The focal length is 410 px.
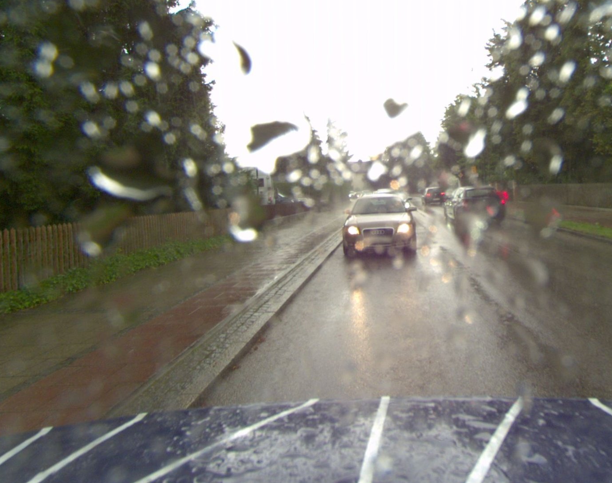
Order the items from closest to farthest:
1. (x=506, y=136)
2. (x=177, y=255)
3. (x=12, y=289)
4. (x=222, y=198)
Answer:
1. (x=12, y=289)
2. (x=177, y=255)
3. (x=222, y=198)
4. (x=506, y=136)

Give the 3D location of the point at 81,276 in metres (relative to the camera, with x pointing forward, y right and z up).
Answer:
(7.62, -3.52, -0.50)

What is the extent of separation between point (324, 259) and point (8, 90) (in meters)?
6.13

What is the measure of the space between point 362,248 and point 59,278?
5.28 metres

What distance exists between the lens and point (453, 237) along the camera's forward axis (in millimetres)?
12329

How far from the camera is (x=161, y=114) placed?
28.0 feet

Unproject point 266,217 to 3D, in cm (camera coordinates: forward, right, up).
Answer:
(1754, -146, 106)

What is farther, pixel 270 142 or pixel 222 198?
pixel 270 142

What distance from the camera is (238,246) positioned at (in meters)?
13.5

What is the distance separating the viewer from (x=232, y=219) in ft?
46.0

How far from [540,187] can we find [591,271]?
15.8 metres

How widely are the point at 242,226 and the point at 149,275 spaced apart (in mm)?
6197

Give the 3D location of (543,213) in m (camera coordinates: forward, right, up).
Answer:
(16.42, 10.67, 1.18)

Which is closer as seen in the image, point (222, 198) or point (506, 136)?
point (222, 198)

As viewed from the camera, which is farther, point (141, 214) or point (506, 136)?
point (506, 136)

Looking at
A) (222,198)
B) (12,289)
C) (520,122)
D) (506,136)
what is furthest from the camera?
(506,136)

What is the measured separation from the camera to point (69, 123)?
7478mm

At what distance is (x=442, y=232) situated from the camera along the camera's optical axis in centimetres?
1393

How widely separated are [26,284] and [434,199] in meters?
26.9

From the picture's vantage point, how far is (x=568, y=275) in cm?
652

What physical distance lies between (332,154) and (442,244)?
131ft

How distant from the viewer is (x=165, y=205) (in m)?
12.2

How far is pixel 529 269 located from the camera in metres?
7.20
